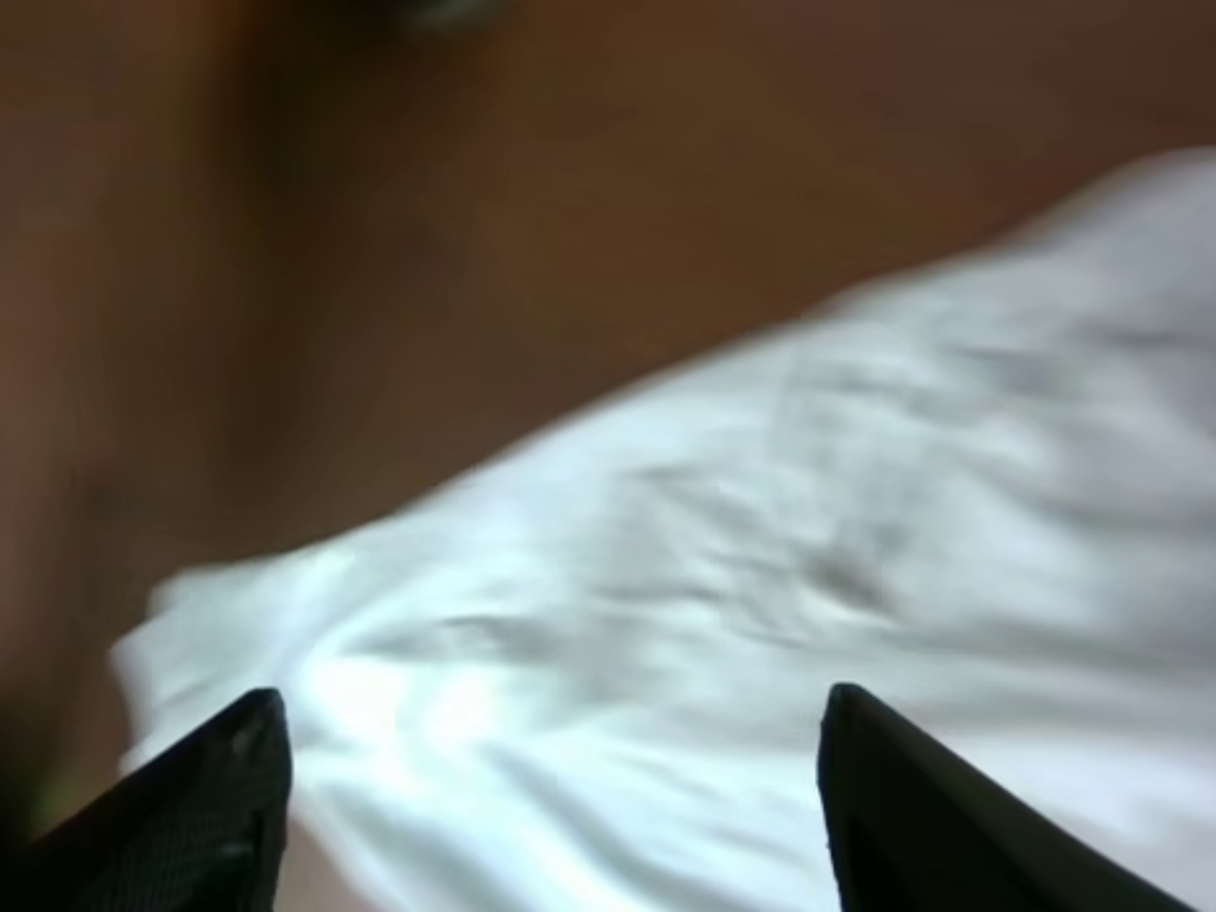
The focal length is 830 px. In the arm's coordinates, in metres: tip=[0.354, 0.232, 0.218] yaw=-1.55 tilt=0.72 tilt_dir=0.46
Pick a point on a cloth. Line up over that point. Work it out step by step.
Cloth: pixel (989, 497)
Spot straight below the gripper: (763, 671)
Gap right in the picture ≈ 0.079 m
Gap up in the picture ≈ 0.060 m
Picture right, in the arm's axes = (cos(yaw), sin(yaw)) = (cos(-1.55), sin(-1.55)) = (0.021, -1.000)
Picture up, in the arm's axes = (-sin(yaw), cos(yaw)) = (1.000, 0.021)
Move = gap right × picture right + gap up × picture up = 0.079 × (0.021, -1.000) + 0.060 × (1.000, 0.021) = (0.062, -0.078) m
Goal = tip + move = (0.354, 0.232) + (0.062, -0.078) = (0.416, 0.154) m
Length of the move = √(0.062² + (-0.078)²) = 0.100 m
Lined up to begin with (within 0.02 m)? 0.100 ≥ 0.02, so no
